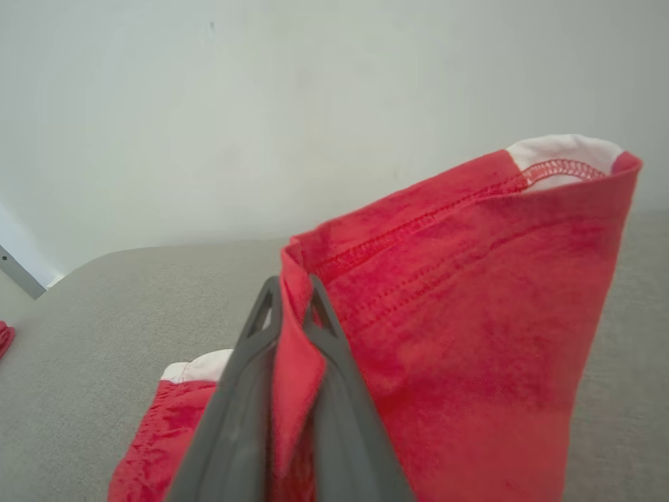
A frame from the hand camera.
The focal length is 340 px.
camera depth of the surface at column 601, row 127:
38.9 cm
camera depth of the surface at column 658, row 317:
21.5 cm
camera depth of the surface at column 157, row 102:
54.6 cm
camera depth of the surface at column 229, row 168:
57.2 cm
